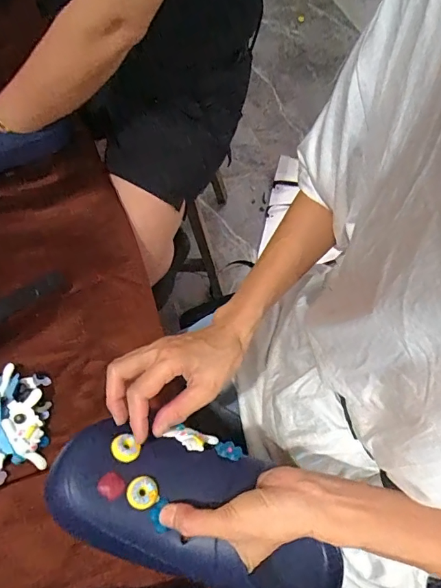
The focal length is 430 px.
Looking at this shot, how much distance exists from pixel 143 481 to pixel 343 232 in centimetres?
30.1

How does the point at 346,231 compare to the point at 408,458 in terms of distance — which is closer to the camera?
the point at 408,458

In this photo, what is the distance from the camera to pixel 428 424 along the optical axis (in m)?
0.260

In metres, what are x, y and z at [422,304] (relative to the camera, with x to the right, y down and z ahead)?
(0.113, 0.006, 0.240)

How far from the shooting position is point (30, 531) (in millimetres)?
425

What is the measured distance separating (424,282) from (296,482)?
0.193m

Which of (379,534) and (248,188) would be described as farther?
(248,188)

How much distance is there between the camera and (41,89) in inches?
21.96

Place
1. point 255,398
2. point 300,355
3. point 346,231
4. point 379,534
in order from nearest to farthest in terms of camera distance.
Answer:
1. point 379,534
2. point 346,231
3. point 300,355
4. point 255,398

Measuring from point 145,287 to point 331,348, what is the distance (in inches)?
11.39

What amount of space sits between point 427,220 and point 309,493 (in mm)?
220

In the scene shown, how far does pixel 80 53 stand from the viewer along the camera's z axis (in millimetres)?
514

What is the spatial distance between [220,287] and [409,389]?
989 millimetres

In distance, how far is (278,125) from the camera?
1609mm

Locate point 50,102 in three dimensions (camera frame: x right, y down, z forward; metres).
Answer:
(-0.227, -0.255, 0.571)

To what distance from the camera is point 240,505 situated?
33.1cm

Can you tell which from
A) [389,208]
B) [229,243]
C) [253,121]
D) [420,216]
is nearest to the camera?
[420,216]

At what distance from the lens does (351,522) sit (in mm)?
320

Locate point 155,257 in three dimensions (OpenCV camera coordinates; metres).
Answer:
(-0.103, -0.057, 0.674)

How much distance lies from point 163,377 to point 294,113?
149.6cm

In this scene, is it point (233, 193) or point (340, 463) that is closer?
point (340, 463)

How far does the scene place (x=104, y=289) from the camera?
544 millimetres

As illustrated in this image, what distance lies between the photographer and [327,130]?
389 millimetres
